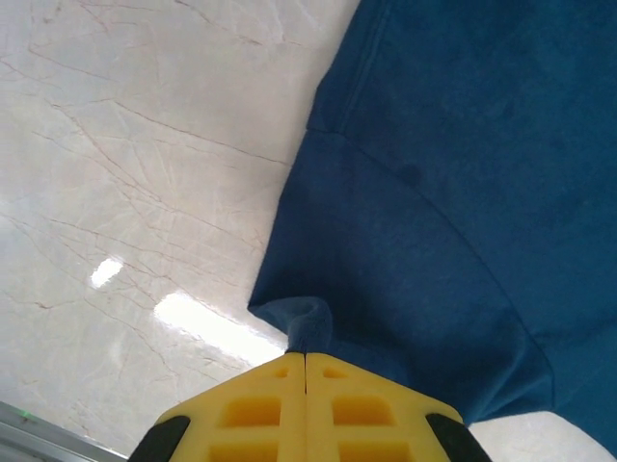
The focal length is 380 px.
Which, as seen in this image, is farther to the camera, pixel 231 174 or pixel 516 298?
pixel 516 298

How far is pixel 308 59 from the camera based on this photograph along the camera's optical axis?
0.576 ft

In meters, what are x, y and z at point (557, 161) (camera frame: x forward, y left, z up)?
(0.194, -0.132, 0.037)

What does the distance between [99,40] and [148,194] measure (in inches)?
2.76

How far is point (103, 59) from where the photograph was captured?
166 mm

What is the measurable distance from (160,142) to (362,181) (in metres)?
0.097

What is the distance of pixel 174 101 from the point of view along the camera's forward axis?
6.79 inches

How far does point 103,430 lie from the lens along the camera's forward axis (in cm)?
19.6

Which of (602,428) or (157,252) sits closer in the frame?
(157,252)

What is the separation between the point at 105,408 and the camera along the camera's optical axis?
0.194m

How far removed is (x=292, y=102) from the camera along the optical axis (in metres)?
0.178

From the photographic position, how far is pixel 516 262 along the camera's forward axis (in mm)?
200

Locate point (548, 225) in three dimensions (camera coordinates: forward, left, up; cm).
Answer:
(19.9, -13.0, 0.3)

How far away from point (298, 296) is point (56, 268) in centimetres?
11.8

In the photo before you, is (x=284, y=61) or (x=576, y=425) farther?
(x=576, y=425)

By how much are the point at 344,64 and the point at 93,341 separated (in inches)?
7.19

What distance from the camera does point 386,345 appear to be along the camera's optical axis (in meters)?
0.206
